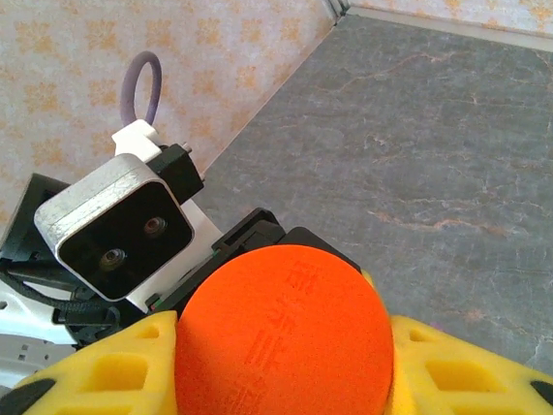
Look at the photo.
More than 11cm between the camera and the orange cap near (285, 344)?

No

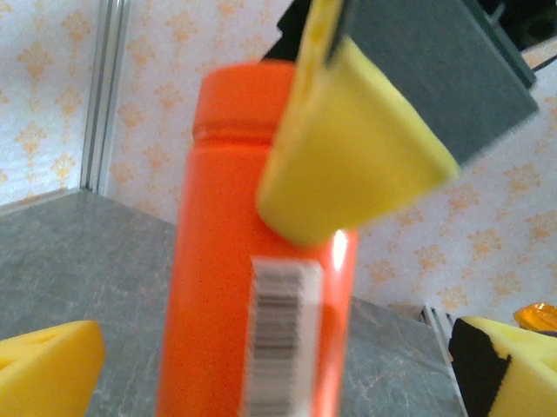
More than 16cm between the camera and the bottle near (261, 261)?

No

